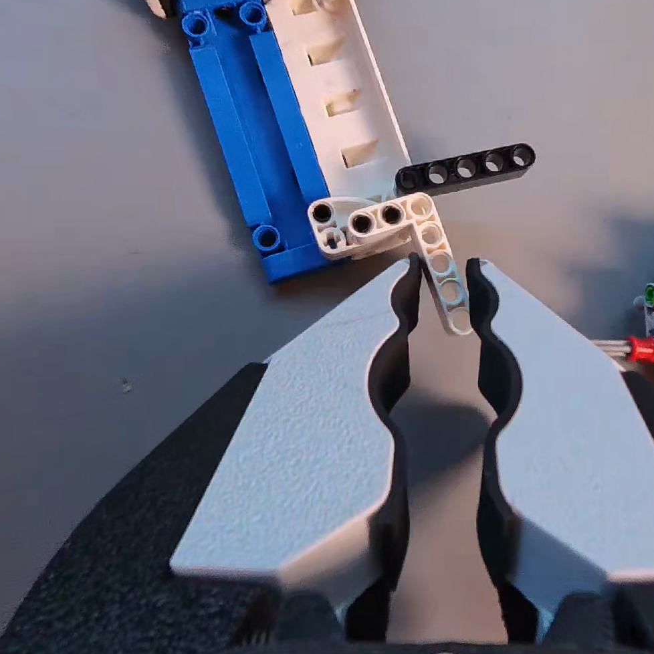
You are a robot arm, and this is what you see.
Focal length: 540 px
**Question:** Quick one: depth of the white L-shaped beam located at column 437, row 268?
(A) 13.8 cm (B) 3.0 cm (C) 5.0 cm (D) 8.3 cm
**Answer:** (A)

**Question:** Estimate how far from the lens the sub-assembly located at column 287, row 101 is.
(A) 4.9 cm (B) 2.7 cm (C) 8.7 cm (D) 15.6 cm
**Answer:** (D)

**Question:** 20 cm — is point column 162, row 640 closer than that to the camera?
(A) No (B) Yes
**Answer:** (B)

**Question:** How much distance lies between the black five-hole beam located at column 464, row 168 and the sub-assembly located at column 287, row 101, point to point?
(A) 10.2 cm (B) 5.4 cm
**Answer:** (B)

